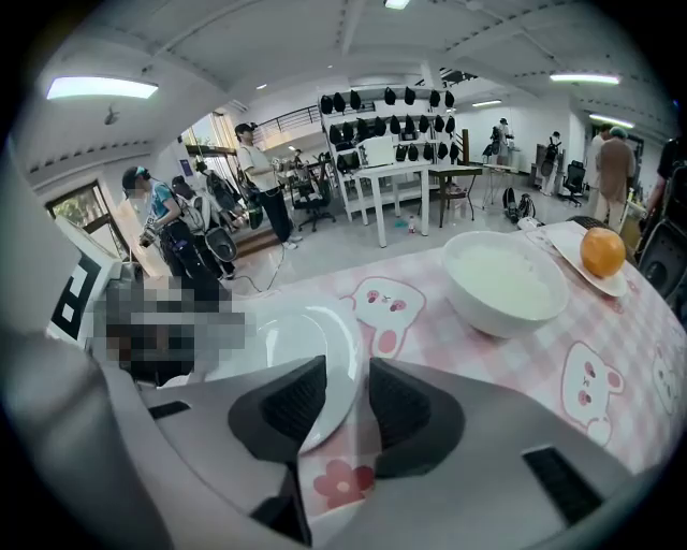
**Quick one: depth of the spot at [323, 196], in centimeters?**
235.2 centimeters.

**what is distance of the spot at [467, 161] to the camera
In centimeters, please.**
398.2 centimeters.

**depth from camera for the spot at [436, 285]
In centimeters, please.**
14.5 centimeters.

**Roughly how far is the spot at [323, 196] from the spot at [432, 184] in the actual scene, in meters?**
1.732 meters.

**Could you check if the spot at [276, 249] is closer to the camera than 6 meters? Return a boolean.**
True

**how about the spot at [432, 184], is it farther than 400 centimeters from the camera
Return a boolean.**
False

